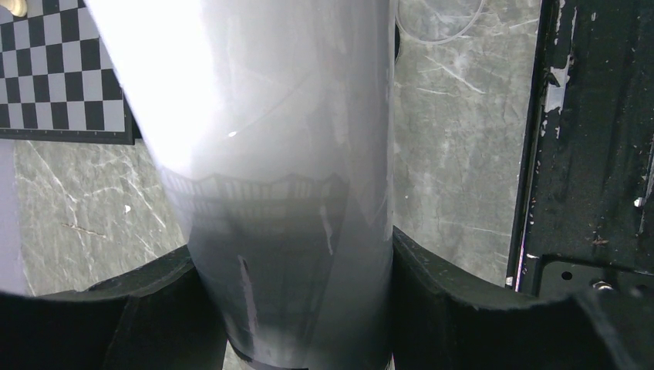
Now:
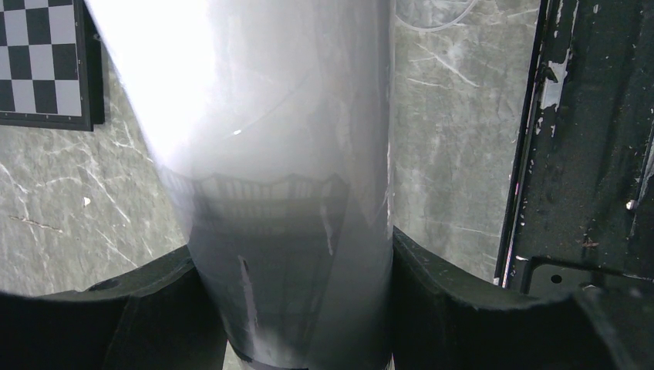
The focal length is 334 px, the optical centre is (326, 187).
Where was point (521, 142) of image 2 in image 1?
[528, 144]
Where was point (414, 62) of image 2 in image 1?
[423, 72]
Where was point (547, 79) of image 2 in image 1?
[549, 83]
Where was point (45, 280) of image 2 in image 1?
[90, 281]
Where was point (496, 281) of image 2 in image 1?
[509, 279]
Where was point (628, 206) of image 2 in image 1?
[636, 204]
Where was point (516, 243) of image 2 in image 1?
[527, 242]
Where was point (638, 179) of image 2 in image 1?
[644, 177]
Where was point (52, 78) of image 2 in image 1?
[101, 99]
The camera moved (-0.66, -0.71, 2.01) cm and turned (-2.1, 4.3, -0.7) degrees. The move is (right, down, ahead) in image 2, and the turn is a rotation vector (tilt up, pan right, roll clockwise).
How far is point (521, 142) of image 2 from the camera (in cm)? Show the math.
Match in image 1: (528, 144)
Lens distortion: small
Corrected for the turn = (528, 144) rotated by (2.1, -4.3, 0.7) degrees = (497, 136)
Shift in x = 497 - 521 = -24 px
Pixels from centre = 497 - 326 = 171 px
Depth = (focal length * move right - pixels from centre * move ahead) / shift = (334 * (-0.66) - 171 * 2.01) / (-24) = (-220.44 - 343.71) / (-24) = -564.15 / (-24) = 23.5 cm
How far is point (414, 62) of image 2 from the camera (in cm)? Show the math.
Match in image 1: (423, 72)
Lens distortion: small
Corrected for the turn = (423, 72) rotated by (2.1, -4.3, 0.7) degrees = (399, 61)
Shift in x = 399 - 414 = -15 px
Pixels from centre = 399 - 326 = 73 px
Depth = (focal length * move right - pixels from centre * move ahead) / shift = (334 * (-0.66) - 73 * 2.01) / (-15) = (-220.44 - 146.73) / (-15) = -367.17 / (-15) = 24.5 cm
